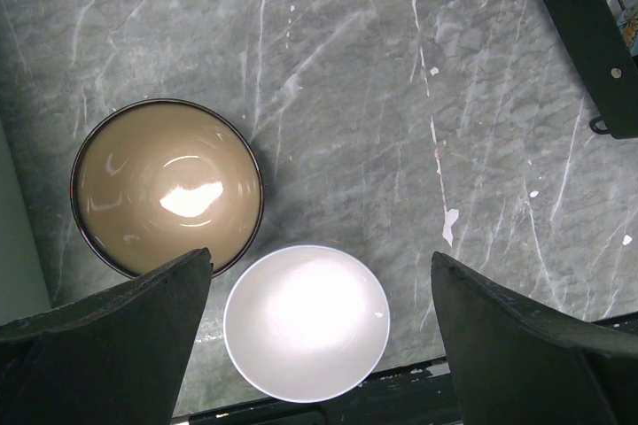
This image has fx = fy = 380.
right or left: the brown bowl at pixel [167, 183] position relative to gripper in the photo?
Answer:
Left
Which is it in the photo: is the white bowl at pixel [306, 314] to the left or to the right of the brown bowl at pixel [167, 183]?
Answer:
Right
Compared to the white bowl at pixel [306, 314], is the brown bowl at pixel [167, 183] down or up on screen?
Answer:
Up
